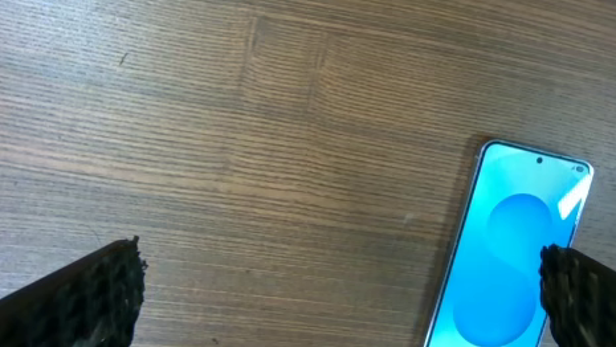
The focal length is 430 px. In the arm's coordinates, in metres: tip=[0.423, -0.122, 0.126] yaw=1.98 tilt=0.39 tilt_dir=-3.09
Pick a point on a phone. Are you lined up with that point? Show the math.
Phone: pixel (530, 186)
Spot straight below the gripper: (310, 154)
Error right in the picture: about 0.125 m
Error up in the picture: about -0.019 m
Picture right, in the arm's axes = (cos(yaw), sin(yaw)) = (cos(1.98), sin(1.98)) = (-0.398, 0.917)
Picture up, in the arm's axes = (-sin(yaw), cos(yaw)) = (-0.917, -0.398)
Move = error right * picture right + error up * picture up = 0.125 * (-0.398, 0.917) + (-0.019) * (-0.917, -0.398) = (-0.032, 0.122) m
New position = tip + move = (0.423, -0.122) + (-0.032, 0.122) = (0.391, 0.000) m
Distance to move = sqrt((-0.032)^2 + 0.122^2) = 0.126 m
Lined up (within 0.02 m)? 0.126 >= 0.02, so no
